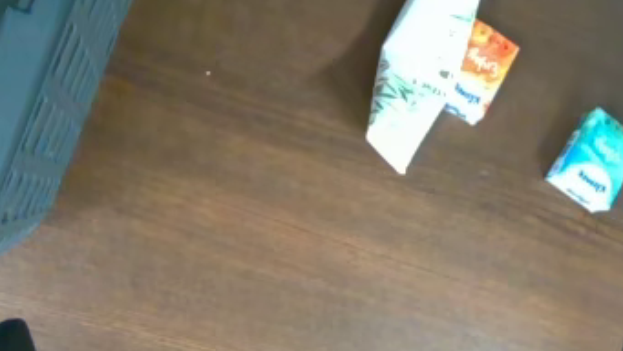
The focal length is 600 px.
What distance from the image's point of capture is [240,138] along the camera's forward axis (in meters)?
0.471

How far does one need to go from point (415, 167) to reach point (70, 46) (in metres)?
0.295

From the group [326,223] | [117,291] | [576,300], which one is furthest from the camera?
[576,300]

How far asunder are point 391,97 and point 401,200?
3.51 inches

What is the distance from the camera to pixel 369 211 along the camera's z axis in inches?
19.08

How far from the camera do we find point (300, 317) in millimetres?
469

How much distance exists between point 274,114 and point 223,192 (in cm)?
7.4

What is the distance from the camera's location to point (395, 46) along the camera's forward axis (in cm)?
47.1

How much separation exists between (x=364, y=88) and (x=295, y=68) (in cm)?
6.0

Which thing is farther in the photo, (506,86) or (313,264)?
(506,86)

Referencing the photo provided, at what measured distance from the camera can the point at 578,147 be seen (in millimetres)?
494

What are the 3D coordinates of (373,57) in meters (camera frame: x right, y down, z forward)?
(0.053, -0.100, 0.495)

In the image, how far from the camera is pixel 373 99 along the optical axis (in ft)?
1.501

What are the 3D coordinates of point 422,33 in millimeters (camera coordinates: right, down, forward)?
(90, -114, 467)

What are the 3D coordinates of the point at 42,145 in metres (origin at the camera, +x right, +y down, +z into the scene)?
(-0.143, -0.016, 0.321)

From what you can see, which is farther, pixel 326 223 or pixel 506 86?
pixel 506 86

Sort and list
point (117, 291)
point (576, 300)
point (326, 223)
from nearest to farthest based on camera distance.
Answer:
point (117, 291) < point (326, 223) < point (576, 300)

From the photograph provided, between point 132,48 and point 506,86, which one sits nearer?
point 132,48

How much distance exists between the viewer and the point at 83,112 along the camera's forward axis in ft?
1.357

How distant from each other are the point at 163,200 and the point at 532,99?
0.326m

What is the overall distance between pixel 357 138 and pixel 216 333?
0.187 metres

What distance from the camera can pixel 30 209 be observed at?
363mm

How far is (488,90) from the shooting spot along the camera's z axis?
481 millimetres
